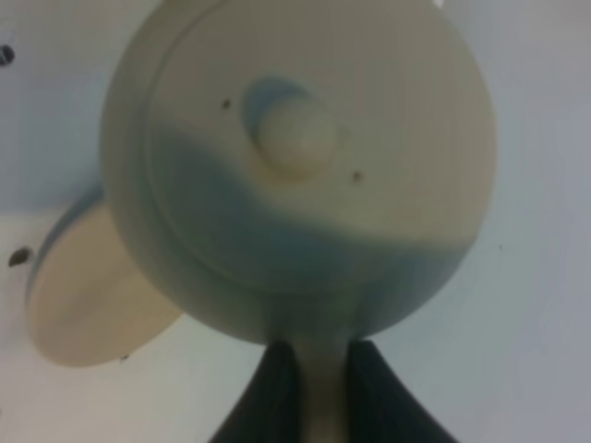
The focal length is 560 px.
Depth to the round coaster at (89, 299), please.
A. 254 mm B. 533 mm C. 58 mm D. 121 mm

A. 254 mm

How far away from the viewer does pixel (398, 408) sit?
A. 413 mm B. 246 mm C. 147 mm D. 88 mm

D. 88 mm

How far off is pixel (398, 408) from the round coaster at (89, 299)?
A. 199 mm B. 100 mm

A. 199 mm

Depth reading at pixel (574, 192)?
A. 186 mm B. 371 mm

B. 371 mm

